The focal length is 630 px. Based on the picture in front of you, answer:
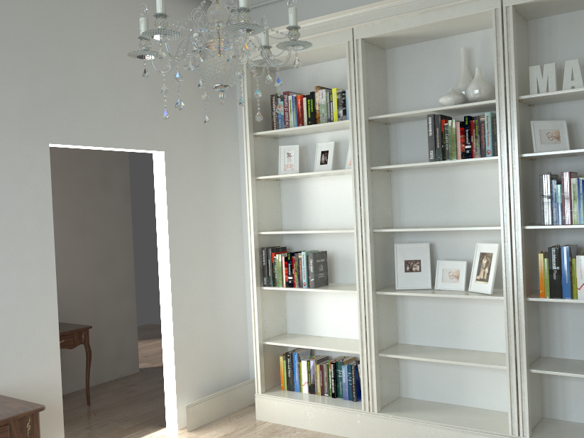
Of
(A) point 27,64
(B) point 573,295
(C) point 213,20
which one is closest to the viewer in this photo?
(C) point 213,20

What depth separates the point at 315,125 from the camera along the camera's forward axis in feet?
14.2

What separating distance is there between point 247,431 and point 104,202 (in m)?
2.74

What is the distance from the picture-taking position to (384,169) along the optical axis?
4.13m

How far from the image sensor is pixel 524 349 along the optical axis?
350cm

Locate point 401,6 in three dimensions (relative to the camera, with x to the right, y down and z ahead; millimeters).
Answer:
(675, -1302, 3843)

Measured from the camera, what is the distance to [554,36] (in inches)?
146

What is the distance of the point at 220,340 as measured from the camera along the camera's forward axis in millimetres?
4934

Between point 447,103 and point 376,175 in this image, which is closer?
point 447,103

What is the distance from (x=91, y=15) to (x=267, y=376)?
2798mm

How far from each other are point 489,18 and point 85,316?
4.29 metres

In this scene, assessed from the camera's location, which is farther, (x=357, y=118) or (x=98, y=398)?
(x=98, y=398)

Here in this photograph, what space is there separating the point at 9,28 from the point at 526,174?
3.10 meters

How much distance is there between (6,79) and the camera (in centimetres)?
360

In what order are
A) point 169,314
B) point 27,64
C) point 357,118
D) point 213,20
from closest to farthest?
point 213,20 → point 27,64 → point 357,118 → point 169,314

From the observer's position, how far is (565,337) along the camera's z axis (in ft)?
12.2

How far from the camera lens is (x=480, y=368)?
159 inches

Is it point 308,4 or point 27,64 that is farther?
point 308,4

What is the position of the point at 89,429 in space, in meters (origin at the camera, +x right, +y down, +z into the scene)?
(-1.49, 1.55, 4.67)

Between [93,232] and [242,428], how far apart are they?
8.17 ft

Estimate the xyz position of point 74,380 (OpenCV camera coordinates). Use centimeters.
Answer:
(-196, 146, 574)

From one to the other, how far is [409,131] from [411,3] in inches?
33.9

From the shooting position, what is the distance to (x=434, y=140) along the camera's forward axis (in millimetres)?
3824
